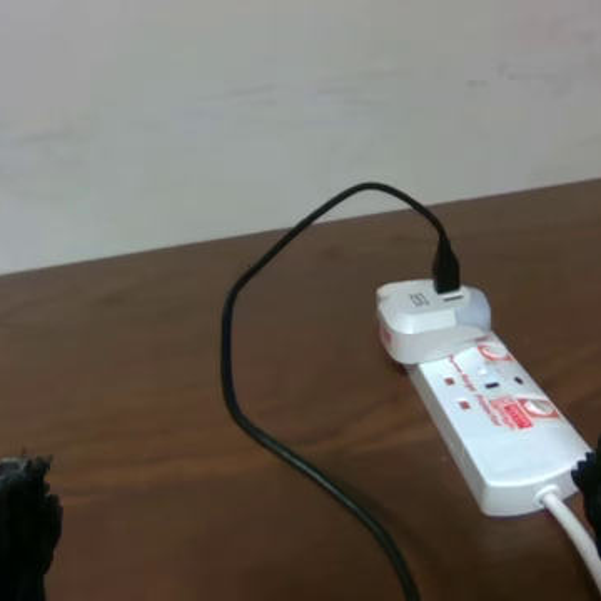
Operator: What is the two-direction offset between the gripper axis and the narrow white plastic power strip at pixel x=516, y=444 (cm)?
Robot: Aligning the claw with the narrow white plastic power strip at pixel x=516, y=444 in the gripper's frame takes 11.3 centimetres right and 11.6 centimetres down.
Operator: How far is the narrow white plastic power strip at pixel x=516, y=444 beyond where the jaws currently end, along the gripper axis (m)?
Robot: Looks like 0.155 metres.
